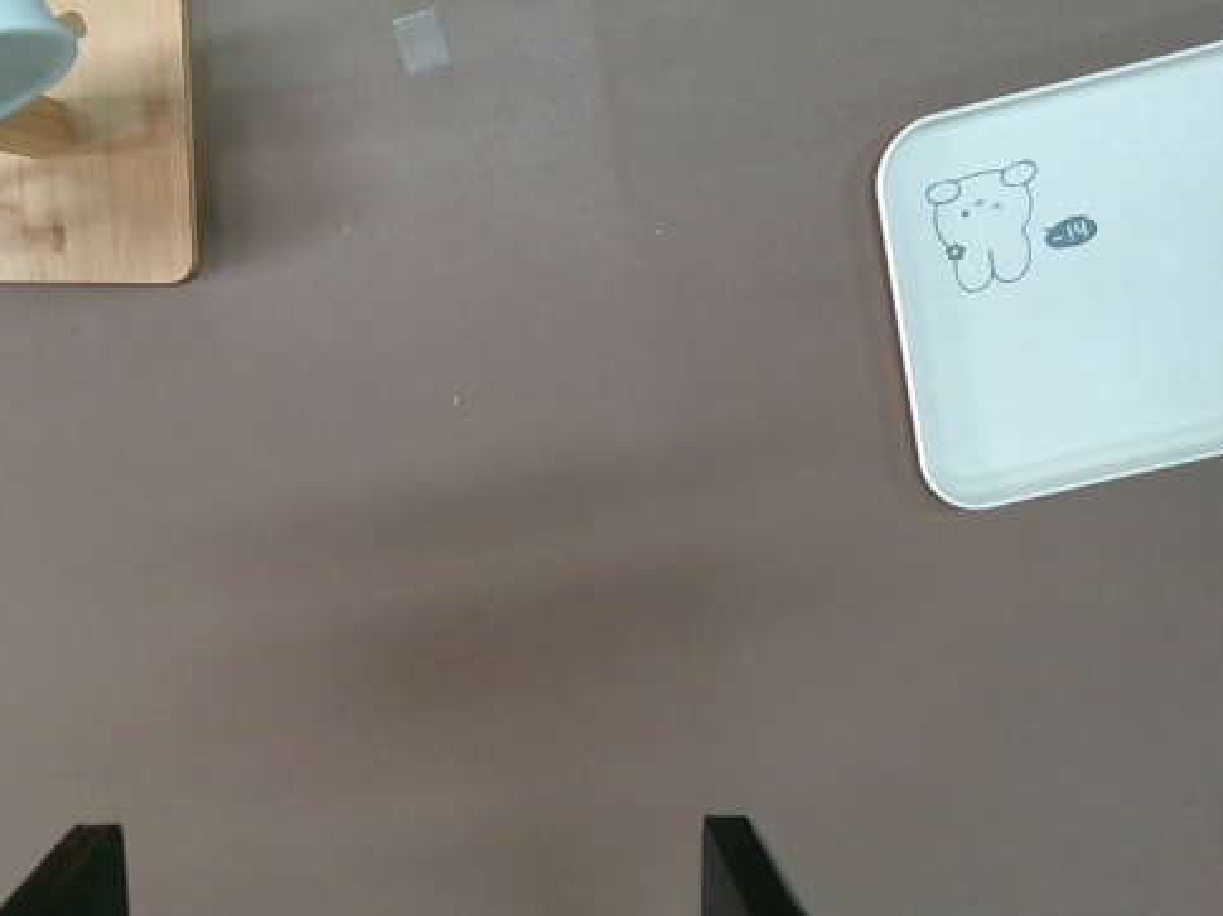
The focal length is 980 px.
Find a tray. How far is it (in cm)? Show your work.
Location: (1083, 228)
Endpoints: (1063, 84), (1150, 468)
Apparent size = √((1150 - 1063)² + (468 - 84)²) = 394 px
Real size ≈ 21.6 cm
Depth = focal length · real size / apparent size = 980 · 21.6 / 394 = 53.7 cm
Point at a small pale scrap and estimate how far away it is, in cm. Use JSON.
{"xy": [419, 39], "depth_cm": 51.1}
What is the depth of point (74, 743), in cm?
59.6
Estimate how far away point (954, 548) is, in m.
0.56
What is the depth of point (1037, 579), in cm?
56.0
